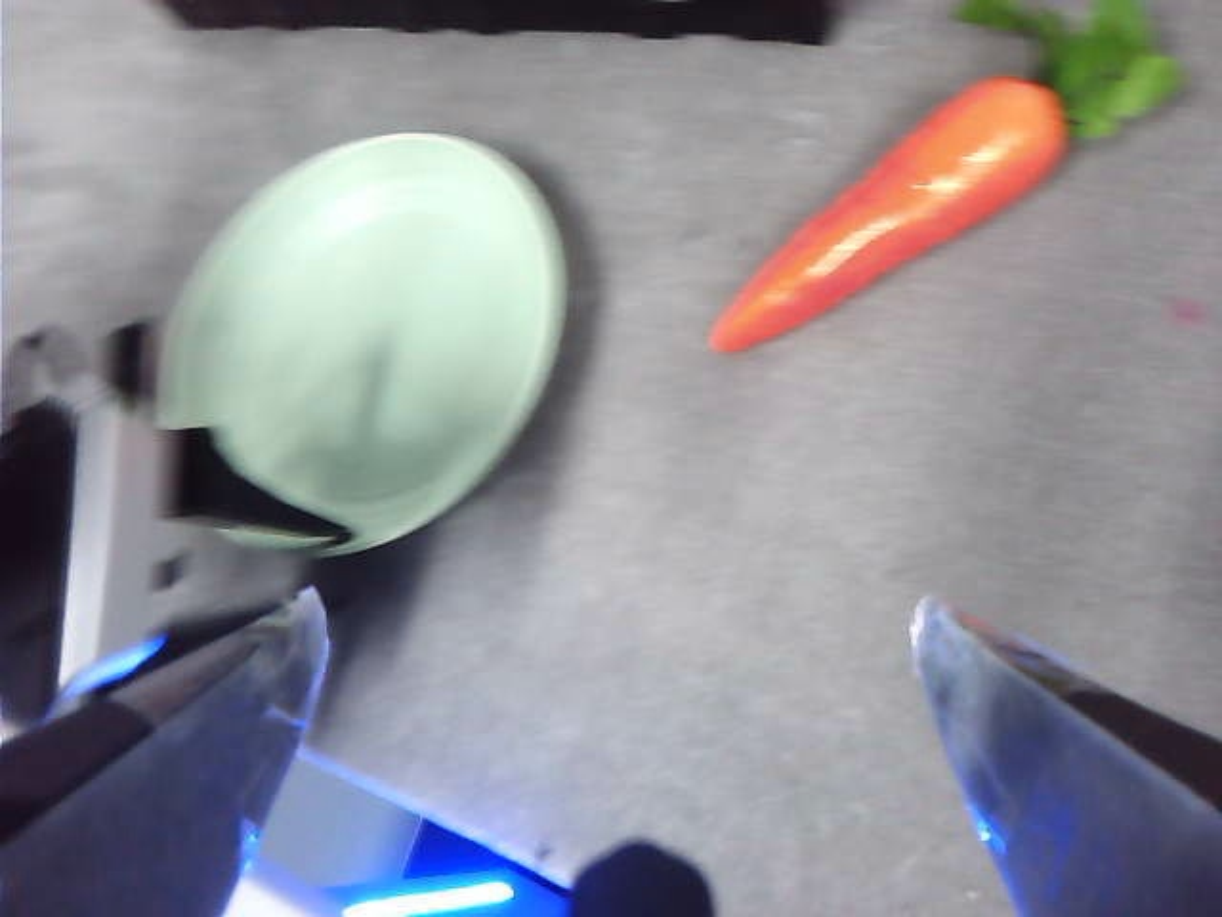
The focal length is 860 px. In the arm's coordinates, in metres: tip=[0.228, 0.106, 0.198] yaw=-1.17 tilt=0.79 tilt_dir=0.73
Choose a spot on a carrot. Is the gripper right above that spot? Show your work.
Carrot: at (898, 191)
Spot straight below the gripper: (785, 716)
Error right in the image ≈ 0.055 m
Error up in the image ≈ 0.176 m
Image right, in the arm's axes = (cos(yaw), sin(yaw)) = (cos(-1.17), sin(-1.17)) = (0.390, -0.921)
Image up, in the arm's axes = (-sin(yaw), cos(yaw)) = (0.921, 0.390)
Move = error right × image right + error up × image up = 0.055 × (0.390, -0.921) + 0.176 × (0.921, 0.390) = (0.184, 0.018) m
Target = tip + move = (0.228, 0.106) + (0.184, 0.018) = (0.412, 0.124) m
Distance to move = √(0.184² + 0.018²) = 0.185 m
Lined up (within 0.02 m)? 0.185 ≥ 0.02, so no
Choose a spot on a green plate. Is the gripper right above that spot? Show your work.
Green plate: at (365, 325)
Spot straight below the gripper: (785, 716)
Error right in the image ≈ -0.187 m
Error up in the image ≈ 0.180 m
Image right, in the arm's axes = (cos(yaw), sin(yaw)) = (cos(-1.17), sin(-1.17)) = (0.390, -0.921)
Image up, in the arm's axes = (-sin(yaw), cos(yaw)) = (0.921, 0.390)
Move = error right × image right + error up × image up = -0.187 × (0.390, -0.921) + 0.180 × (0.921, 0.390) = (0.093, 0.242) m
Target = tip + move = (0.228, 0.106) + (0.093, 0.242) = (0.321, 0.348) m
Distance to move = √(0.093² + 0.242²) = 0.259 m
Lined up (within 0.02 m)? 0.259 ≥ 0.02, so no
